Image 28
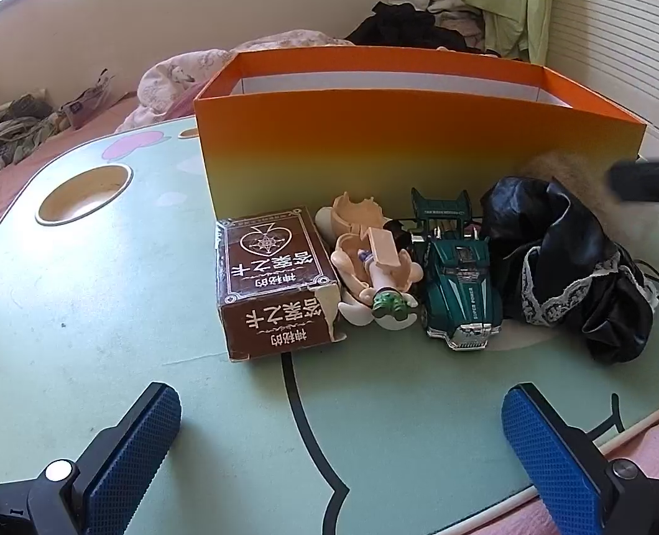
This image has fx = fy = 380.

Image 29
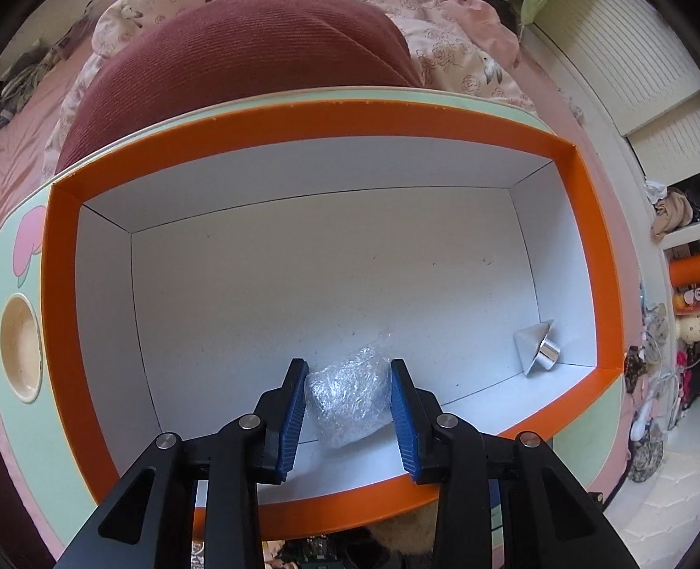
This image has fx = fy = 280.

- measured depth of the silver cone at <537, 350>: 0.137 metres.
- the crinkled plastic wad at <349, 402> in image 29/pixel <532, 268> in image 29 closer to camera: The crinkled plastic wad at <349, 402> in image 29.
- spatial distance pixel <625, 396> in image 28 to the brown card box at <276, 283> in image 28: 0.136 metres.
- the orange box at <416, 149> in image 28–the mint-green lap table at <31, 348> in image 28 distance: 0.188 metres.
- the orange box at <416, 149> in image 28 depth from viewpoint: 0.151 metres.
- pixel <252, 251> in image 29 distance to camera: 0.132 metres.
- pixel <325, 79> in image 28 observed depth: 0.242 metres.
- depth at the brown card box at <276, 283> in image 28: 0.121 metres.
